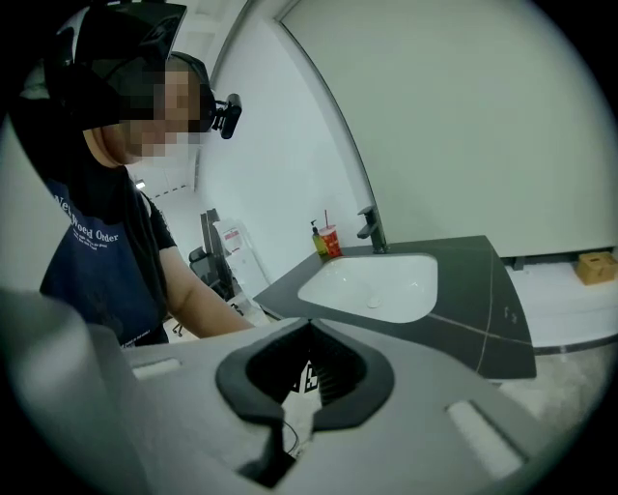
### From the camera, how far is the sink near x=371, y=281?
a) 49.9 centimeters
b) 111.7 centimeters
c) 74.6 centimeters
a

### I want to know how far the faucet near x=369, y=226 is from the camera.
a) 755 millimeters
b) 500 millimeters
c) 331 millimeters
b

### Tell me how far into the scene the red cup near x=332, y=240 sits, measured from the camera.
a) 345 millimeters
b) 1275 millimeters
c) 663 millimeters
c

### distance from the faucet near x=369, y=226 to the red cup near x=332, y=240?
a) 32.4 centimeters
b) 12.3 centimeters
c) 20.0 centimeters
c

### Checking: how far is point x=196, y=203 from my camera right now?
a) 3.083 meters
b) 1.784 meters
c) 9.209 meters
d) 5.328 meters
a

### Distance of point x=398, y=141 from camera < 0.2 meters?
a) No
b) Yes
a

